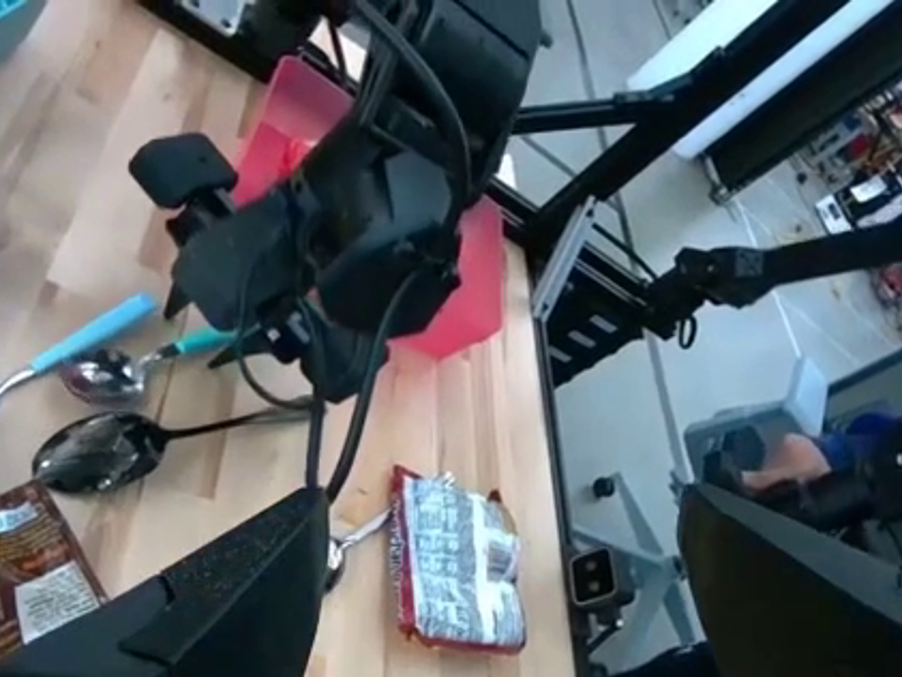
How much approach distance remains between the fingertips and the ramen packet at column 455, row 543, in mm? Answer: 338 millimetres forward.
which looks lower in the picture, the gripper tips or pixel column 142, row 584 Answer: Pixel column 142, row 584 is lower in the picture.
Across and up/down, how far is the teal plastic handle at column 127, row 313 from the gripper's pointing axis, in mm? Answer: Move the gripper 213 millimetres left and 48 millimetres down.
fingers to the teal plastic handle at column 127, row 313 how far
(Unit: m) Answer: It's 0.398 metres.
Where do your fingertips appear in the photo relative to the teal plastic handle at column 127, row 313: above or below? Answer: In the photo, the fingertips are below the teal plastic handle at column 127, row 313.
